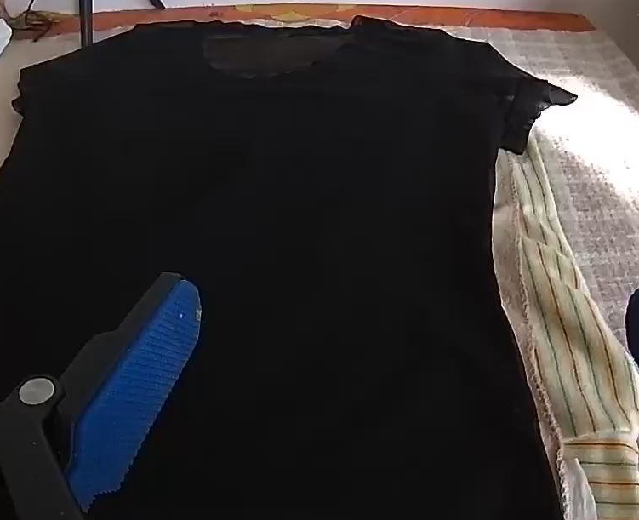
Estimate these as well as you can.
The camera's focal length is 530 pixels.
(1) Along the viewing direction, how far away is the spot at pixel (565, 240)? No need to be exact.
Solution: Approximately 296 millimeters.
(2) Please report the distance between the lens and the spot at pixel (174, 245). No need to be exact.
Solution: It's 308 millimeters away.
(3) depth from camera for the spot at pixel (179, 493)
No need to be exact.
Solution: It's about 208 millimeters away.
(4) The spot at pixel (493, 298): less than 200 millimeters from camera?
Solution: no
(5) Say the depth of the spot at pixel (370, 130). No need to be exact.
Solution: The depth is 368 millimeters.
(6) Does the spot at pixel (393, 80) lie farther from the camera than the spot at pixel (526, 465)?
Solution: yes
